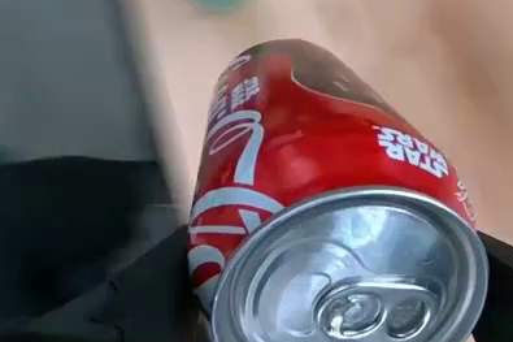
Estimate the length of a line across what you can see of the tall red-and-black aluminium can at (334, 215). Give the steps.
Real size ~ 5.7 cm
Edge pixels: (189, 261), (457, 177)
Apparent size = sqrt((457 - 189)**2 + (261 - 177)**2) = 281 px
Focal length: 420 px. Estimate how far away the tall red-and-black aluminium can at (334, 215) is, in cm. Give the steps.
Distance = focal length * real size / apparent size = 420 * 5.7 / 281 = 8.5 cm
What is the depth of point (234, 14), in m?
0.487
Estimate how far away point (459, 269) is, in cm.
8.2
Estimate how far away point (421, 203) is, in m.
0.075
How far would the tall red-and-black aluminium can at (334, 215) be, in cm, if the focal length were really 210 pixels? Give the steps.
Distance = focal length * real size / apparent size = 210 * 5.7 / 281 = 4.3 cm
